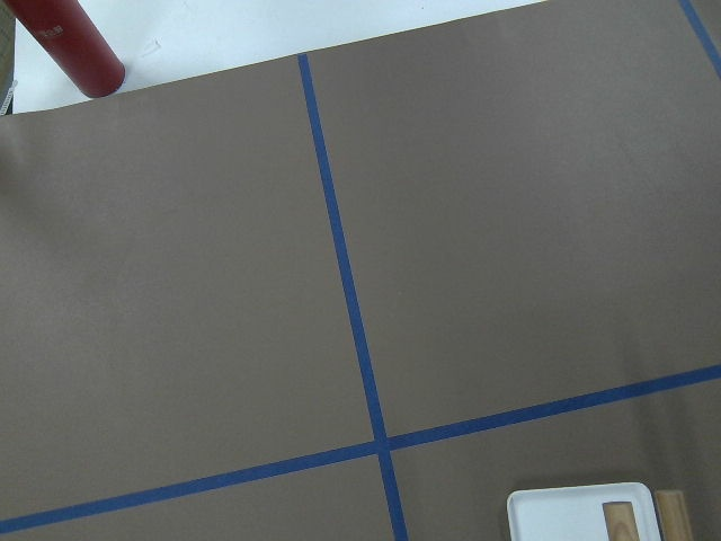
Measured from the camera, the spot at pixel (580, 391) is 16.7 inches away.
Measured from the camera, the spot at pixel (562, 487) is 15.8 inches away.
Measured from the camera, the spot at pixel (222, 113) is 21.2 inches away.
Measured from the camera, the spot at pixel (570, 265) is 18.0 inches away.
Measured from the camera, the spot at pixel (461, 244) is 18.6 inches away.
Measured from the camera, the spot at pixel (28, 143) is 21.4 inches away.
